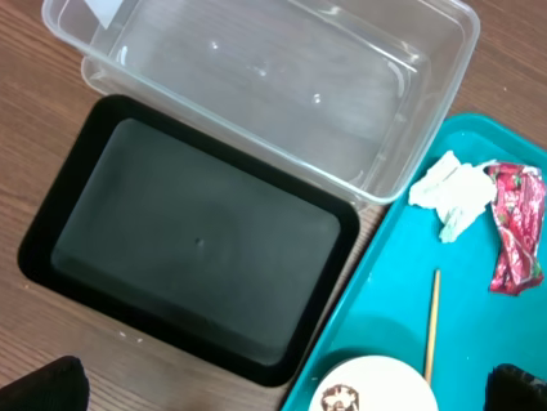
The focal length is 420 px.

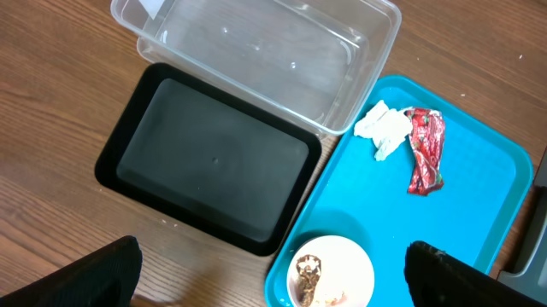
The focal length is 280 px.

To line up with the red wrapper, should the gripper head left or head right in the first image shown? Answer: Right.
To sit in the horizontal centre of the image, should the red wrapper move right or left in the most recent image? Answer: Left.
